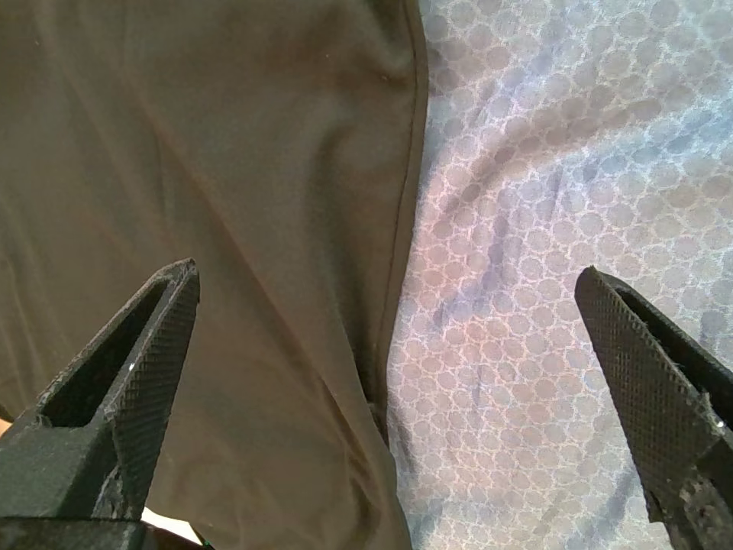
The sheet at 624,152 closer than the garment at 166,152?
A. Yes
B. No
A
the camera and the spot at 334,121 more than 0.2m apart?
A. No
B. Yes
A
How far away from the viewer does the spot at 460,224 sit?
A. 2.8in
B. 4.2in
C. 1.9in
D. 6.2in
D
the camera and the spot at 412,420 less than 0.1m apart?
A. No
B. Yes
A
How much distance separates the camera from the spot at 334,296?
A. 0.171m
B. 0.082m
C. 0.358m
A
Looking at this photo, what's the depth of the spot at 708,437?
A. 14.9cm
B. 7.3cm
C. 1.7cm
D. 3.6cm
B
